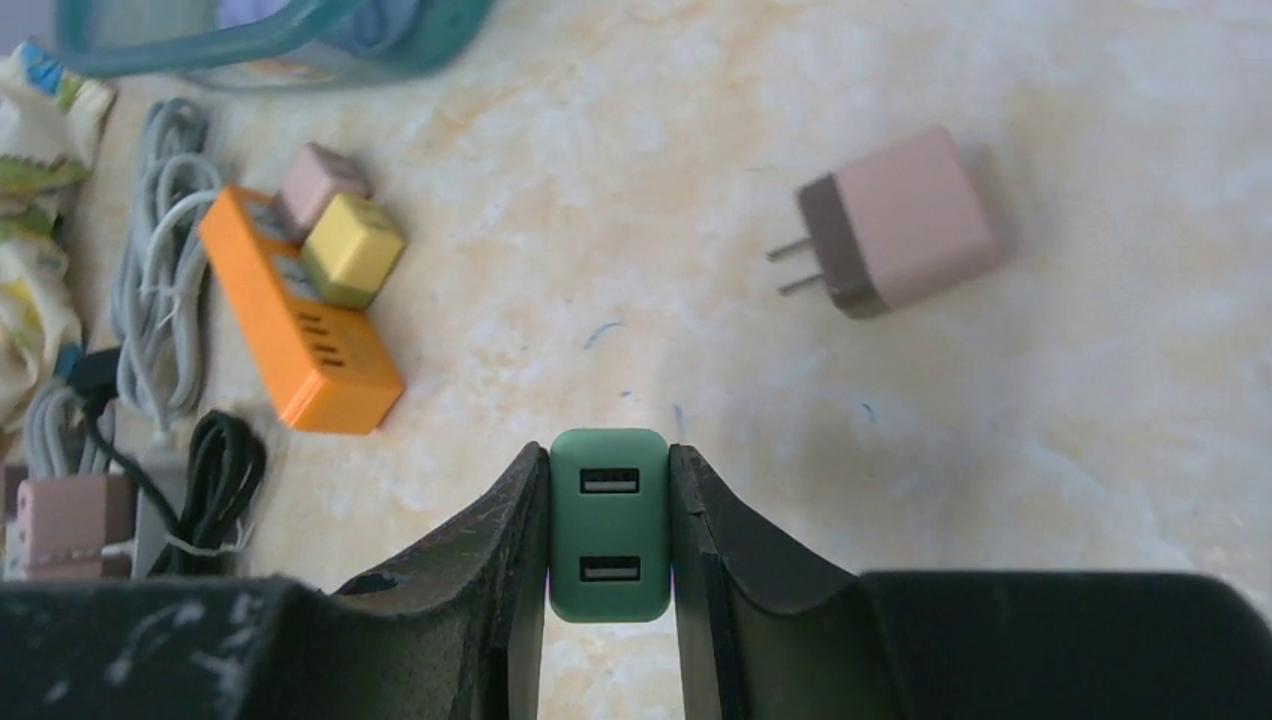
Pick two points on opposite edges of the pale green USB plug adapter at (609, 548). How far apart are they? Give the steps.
Physical size ≈ 4.0 cm
Endpoints: (609, 429), (609, 621)
Size in pixels = 621 - 429 = 192 px
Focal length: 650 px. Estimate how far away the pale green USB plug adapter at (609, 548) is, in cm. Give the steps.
Distance from the camera = focal length × physical size / size in pixels = 650 × 4.0 / 192 = 13.5 cm
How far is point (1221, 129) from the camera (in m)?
0.17
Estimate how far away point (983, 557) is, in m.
0.18
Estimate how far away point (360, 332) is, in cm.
32.6
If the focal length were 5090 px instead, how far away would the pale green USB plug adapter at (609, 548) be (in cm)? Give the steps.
Distance from the camera = focal length × physical size / size in pixels = 5090 × 4.0 / 192 = 106.0 cm
